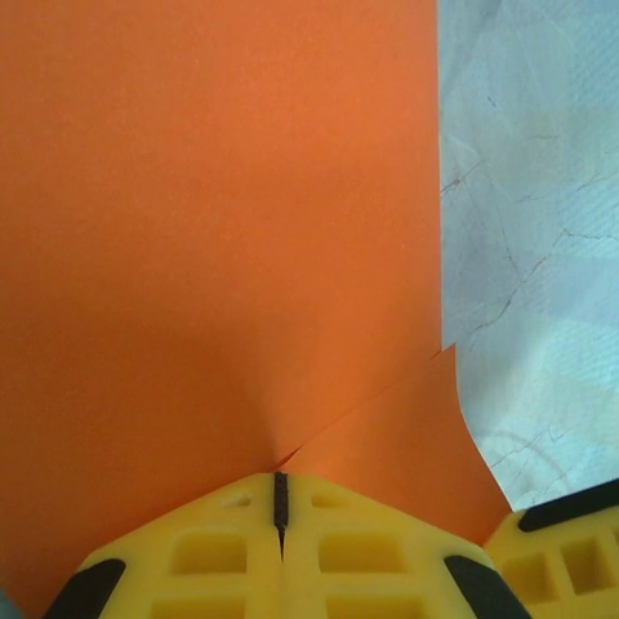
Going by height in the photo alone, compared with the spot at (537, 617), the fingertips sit higher.
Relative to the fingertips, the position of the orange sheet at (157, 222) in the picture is higher.
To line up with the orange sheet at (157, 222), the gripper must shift left.
